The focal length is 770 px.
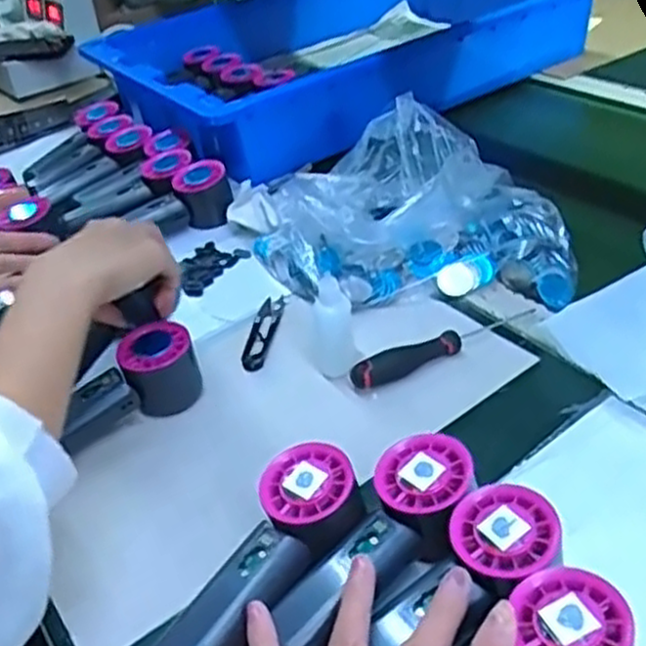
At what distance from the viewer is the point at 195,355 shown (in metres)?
0.637

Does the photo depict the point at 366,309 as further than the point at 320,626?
Yes

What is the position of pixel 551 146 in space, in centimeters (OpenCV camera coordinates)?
(31.4, -24.3, 106.2)

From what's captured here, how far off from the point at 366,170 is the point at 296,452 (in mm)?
387

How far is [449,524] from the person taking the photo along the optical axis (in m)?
0.429

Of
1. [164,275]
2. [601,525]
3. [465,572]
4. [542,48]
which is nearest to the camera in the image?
[465,572]

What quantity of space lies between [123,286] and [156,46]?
73.1 centimetres

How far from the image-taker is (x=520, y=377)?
1.928ft

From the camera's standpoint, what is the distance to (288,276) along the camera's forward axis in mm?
724

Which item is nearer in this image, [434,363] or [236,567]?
[236,567]

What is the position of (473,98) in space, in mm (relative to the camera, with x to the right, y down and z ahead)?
(206, -307, 1053)

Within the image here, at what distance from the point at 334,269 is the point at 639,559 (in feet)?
1.185

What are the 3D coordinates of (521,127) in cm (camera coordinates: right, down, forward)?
(27.2, -26.8, 106.0)

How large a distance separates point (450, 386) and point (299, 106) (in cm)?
43.0

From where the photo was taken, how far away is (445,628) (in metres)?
0.383

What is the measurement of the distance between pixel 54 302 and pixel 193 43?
2.602 feet

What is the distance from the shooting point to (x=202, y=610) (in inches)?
16.90

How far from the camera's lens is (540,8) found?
1.020 metres

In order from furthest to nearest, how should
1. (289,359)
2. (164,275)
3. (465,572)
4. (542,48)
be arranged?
(542,48)
(289,359)
(164,275)
(465,572)

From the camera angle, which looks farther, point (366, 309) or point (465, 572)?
point (366, 309)

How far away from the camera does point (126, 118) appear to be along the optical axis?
0.980 m

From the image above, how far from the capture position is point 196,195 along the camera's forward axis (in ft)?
2.677

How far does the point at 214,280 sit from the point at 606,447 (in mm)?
388
